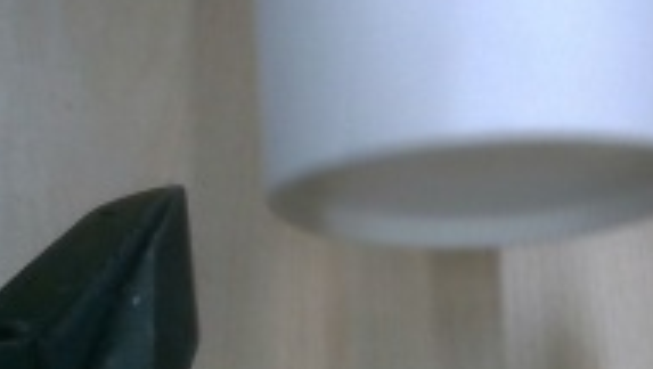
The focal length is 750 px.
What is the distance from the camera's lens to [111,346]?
0.07 m

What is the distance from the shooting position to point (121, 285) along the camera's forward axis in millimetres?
78

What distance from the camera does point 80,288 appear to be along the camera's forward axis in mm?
72

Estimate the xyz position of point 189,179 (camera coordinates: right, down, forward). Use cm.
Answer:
(-2.6, -0.1, 15.1)

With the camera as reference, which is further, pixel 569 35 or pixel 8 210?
pixel 8 210

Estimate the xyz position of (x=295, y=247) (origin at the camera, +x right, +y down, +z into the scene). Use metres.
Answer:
(-0.005, 0.012, 0.146)

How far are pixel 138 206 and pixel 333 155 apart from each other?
0.03 meters

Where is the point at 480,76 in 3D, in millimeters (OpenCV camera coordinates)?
(15, -11, 73)

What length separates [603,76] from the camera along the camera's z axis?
7.4cm

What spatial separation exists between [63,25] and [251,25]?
0.04 meters

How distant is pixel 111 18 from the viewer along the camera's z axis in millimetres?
162

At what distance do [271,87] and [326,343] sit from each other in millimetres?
68

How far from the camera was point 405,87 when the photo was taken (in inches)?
2.94

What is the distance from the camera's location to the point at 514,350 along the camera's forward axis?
0.455 feet

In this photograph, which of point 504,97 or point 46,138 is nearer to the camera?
point 504,97

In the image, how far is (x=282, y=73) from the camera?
85 millimetres

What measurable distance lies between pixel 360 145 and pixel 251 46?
8.8 centimetres

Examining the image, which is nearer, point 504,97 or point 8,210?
point 504,97

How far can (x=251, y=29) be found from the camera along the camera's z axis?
0.16 meters

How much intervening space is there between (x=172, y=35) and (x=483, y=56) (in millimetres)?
102

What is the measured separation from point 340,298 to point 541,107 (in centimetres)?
7.9
